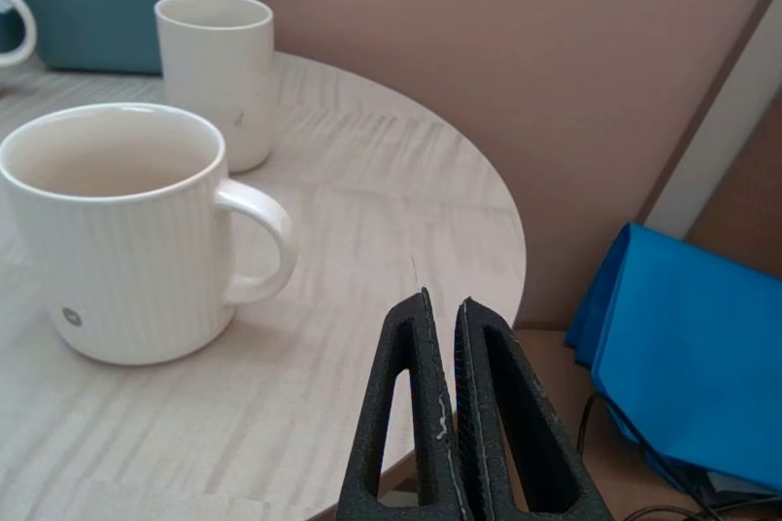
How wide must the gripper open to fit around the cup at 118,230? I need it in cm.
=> 9.3
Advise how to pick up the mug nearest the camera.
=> Grip it gently by its handle or rim and keep it upright in case there is liquid inside.
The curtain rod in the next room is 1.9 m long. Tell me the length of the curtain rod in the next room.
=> The curtain rod in the next room is 1.9 m long.
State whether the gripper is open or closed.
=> Closed or nearly closed.
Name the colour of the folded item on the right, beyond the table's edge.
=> The folded item is bright blue.
